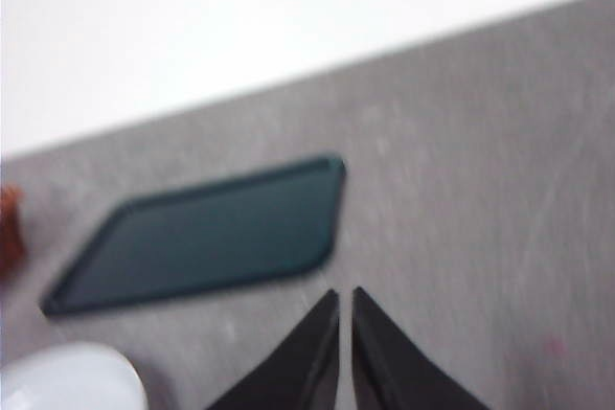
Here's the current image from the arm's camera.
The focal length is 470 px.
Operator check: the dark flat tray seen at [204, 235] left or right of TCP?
To center on the dark flat tray seen at [204, 235], the arm must translate left.

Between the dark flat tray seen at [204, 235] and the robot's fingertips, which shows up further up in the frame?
In the frame, the dark flat tray seen at [204, 235] appears further up.

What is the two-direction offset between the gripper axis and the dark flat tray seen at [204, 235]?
To line the gripper up with the dark flat tray seen at [204, 235] in its own frame, it should move 12.5 cm to the left and 11.9 cm down.

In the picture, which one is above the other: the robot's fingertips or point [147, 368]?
The robot's fingertips appear above point [147, 368] in the picture.

